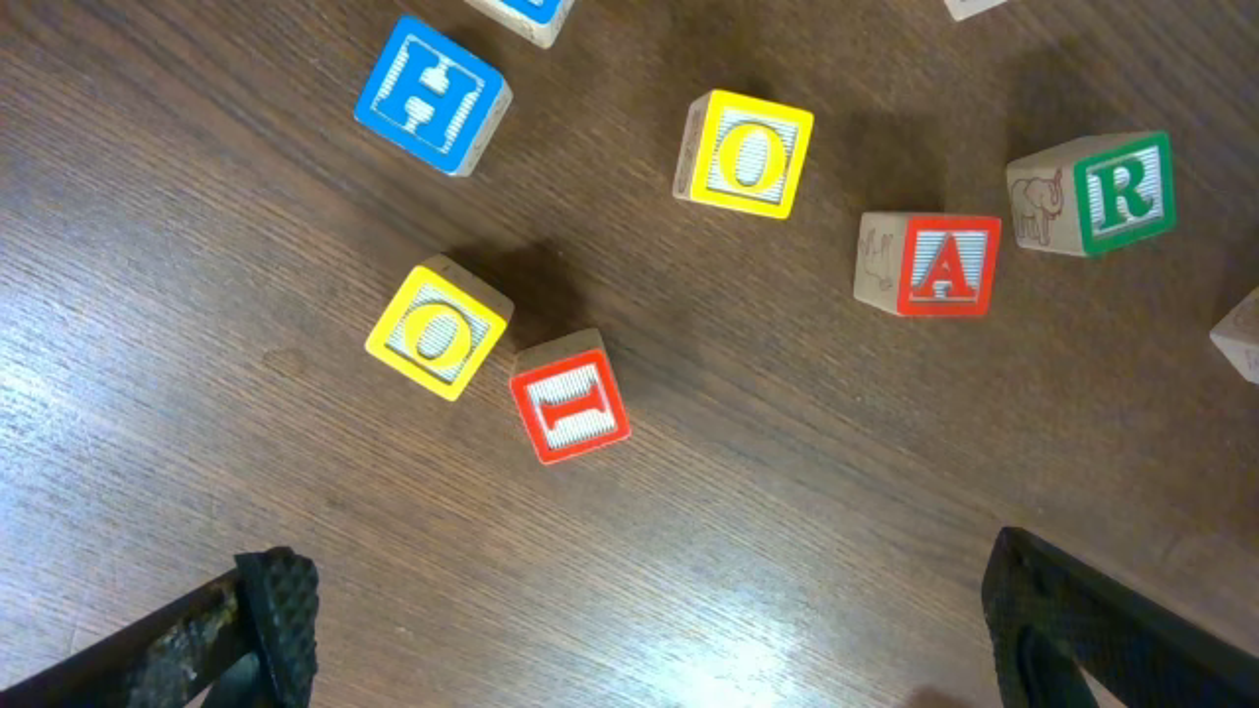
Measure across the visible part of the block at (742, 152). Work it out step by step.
Real span: about 3.0 cm
Opposite edges: (730, 208), (755, 99)
Span in pixels = sqrt((755 - 730)^2 + (208 - 99)^2) = 112 px
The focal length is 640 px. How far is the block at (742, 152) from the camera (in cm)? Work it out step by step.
Distance from the camera = focal length * real span / span in pixels = 640 * 3.0 / 112 = 17.1 cm
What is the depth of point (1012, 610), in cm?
8.2
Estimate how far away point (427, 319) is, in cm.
18.2
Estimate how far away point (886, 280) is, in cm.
19.9
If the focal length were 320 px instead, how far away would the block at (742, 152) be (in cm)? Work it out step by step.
Distance from the camera = focal length * real span / span in pixels = 320 * 3.0 / 112 = 8.6 cm
